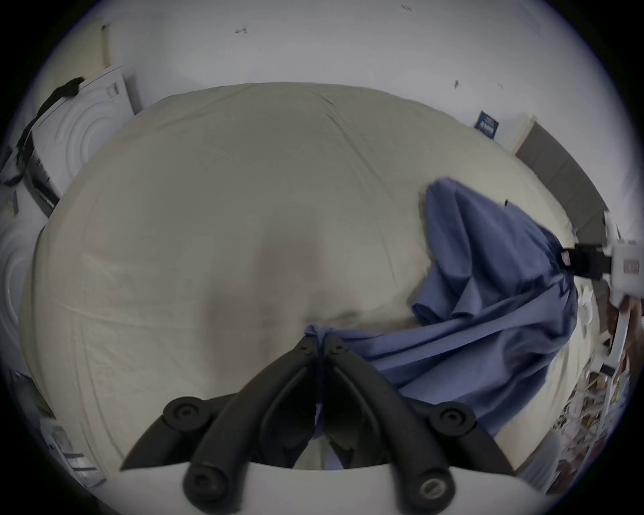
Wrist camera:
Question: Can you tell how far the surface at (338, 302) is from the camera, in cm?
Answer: Around 12.1 cm.

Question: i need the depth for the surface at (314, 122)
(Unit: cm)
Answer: Around 24.5 cm.

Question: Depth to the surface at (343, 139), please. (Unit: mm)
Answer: Around 225 mm.

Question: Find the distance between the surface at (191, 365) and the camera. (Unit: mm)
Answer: Around 88 mm.

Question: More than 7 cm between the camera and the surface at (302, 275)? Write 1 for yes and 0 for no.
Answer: 1

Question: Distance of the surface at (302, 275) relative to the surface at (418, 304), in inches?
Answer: Around 3.5 in.

